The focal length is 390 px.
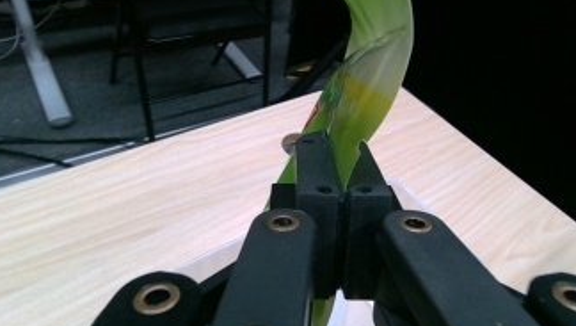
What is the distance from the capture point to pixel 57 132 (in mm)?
1277

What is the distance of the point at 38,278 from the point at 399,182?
0.328 metres

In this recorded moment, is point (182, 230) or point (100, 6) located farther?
point (100, 6)

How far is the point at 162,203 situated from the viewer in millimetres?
405

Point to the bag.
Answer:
(372, 66)

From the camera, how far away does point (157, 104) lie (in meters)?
1.428

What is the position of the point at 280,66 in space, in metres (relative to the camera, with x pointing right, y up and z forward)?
(-0.035, 0.428, 1.715)

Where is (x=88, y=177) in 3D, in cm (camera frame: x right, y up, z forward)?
(-21.3, -1.5, 41.4)

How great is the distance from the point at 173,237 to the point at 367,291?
1.060ft

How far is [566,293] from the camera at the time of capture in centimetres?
5.9

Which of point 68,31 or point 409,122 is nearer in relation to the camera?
point 409,122

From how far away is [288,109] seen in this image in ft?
1.813

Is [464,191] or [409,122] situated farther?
[409,122]

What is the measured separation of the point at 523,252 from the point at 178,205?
0.396 meters

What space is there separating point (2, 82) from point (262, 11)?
98.2cm

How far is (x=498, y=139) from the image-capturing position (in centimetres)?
79.8

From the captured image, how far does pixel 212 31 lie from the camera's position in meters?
1.102

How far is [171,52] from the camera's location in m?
1.673
